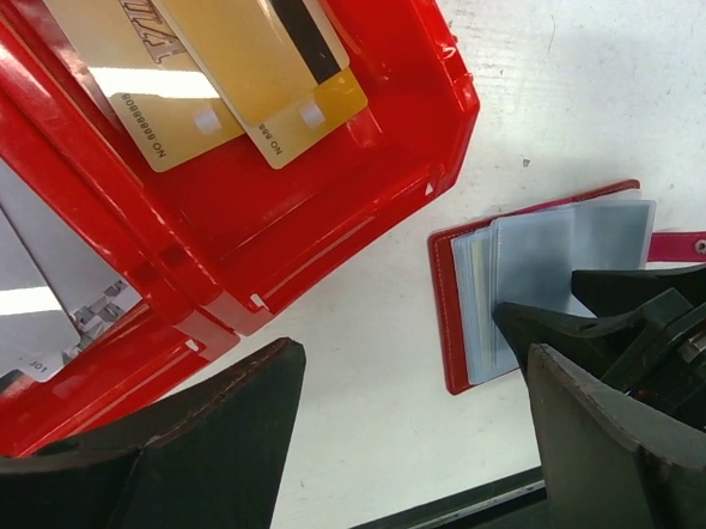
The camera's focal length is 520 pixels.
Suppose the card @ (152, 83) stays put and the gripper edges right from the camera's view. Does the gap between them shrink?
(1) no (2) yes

(1) no

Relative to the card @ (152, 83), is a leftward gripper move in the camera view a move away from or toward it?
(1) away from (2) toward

(2) toward

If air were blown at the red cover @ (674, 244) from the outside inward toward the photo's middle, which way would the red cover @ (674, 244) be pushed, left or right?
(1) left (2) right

(1) left

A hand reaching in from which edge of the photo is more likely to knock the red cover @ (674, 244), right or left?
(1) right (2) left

(1) right

